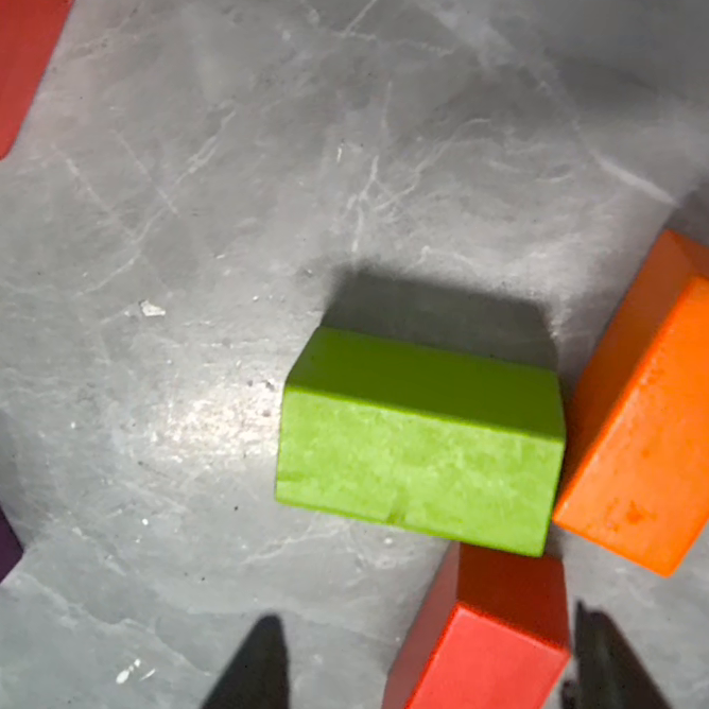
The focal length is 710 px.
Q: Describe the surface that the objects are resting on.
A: They are on a grey, marbled surface with pale veins and scuffs.
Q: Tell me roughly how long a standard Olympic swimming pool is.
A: A standard Olympic swimming pool is 50 metres long.
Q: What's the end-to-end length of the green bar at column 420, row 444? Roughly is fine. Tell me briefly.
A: About 6 cm, I think.
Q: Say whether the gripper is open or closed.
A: It is open.
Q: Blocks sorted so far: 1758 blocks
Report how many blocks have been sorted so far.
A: So far, 1758 blocks have been sorted.
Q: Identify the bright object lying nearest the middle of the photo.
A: It is a green rectangular block.
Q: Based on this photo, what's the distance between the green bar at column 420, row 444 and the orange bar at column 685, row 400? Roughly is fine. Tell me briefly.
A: My estimate is 5 cm.
